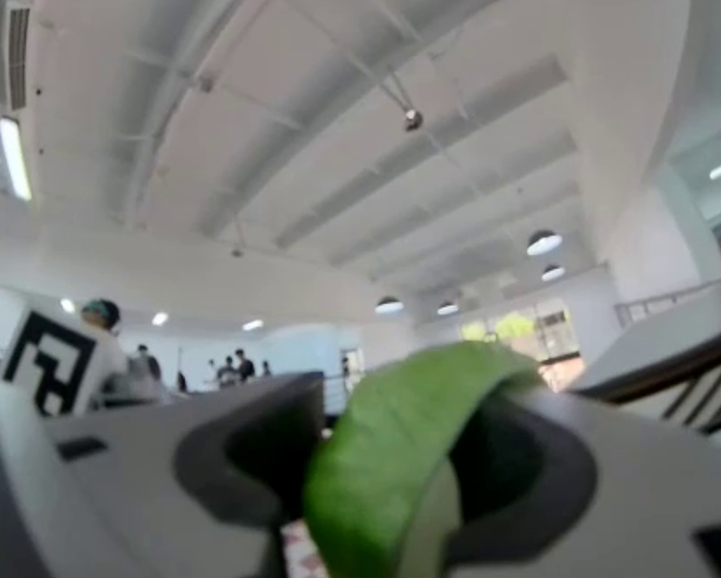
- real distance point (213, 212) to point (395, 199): 10.4 ft
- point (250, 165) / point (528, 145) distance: 14.0 ft
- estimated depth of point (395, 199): 14.9 ft
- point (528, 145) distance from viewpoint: 11.0 ft
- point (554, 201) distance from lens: 15.0 ft
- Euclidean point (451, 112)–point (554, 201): 11.4 ft
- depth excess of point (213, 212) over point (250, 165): 2.8 ft
